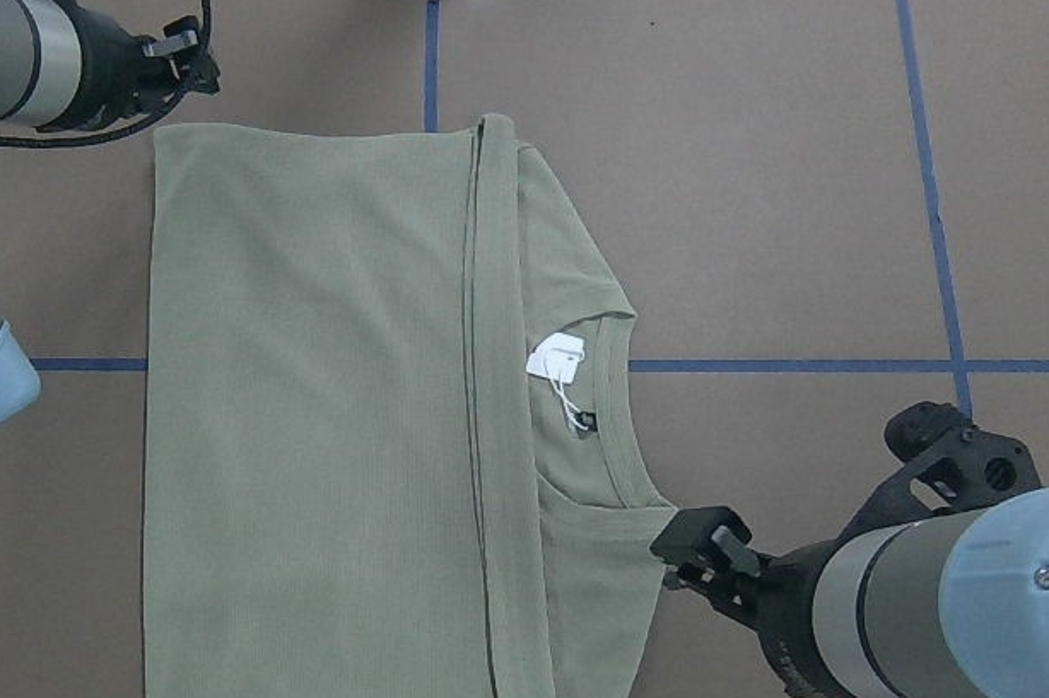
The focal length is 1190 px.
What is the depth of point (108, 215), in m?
0.941
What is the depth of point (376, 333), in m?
0.895
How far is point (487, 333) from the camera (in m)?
0.895
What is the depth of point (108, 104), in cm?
72.3
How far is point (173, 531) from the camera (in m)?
0.838
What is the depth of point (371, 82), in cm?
98.7
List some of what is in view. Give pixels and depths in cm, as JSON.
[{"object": "white paper price tag", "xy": [557, 359], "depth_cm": 89.7}]
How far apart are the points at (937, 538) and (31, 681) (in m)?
0.616
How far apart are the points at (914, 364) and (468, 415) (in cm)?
34.0
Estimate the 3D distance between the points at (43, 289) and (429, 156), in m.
0.318
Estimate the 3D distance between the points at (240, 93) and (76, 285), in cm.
21.4
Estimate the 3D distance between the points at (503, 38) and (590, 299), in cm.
26.9
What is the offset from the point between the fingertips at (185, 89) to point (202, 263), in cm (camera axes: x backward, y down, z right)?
-4.4, 11.7, 0.3
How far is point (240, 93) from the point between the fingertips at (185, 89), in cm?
12.7
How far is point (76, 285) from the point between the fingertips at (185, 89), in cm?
17.5
